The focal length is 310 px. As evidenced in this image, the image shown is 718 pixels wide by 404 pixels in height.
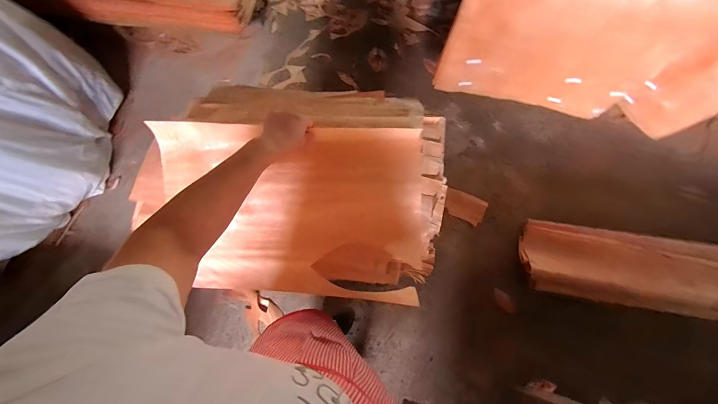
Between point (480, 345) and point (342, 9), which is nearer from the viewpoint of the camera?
point (480, 345)

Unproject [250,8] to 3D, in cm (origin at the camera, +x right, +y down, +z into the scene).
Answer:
(-55.8, -99.4, 159.9)

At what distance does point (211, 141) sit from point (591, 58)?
151.9cm

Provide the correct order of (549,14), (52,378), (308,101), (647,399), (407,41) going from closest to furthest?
(52,378) < (308,101) < (549,14) < (647,399) < (407,41)

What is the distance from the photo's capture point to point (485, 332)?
132.1 cm

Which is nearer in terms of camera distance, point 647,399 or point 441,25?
point 647,399

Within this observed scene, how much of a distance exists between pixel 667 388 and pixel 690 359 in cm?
16.5

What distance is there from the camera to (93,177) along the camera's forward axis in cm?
157.0

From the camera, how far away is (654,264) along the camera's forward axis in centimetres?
131.4

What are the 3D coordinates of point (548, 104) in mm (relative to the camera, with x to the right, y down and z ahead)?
(935, -480, 1543)

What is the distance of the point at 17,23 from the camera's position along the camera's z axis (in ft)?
3.877

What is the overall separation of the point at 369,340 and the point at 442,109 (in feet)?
4.252

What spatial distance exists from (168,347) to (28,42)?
169.1 centimetres

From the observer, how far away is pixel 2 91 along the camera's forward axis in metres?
1.357

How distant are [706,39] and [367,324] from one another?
1750 mm

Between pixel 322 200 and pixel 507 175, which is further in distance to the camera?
pixel 507 175

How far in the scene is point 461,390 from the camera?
4.062 feet

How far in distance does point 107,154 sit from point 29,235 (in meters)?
0.507

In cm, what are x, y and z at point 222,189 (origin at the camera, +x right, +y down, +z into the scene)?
(-19.2, -1.8, 44.1)

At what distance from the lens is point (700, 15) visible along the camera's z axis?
113.0cm

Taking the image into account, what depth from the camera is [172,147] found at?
607mm

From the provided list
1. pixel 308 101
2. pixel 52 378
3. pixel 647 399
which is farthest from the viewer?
pixel 647 399

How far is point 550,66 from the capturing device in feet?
4.527
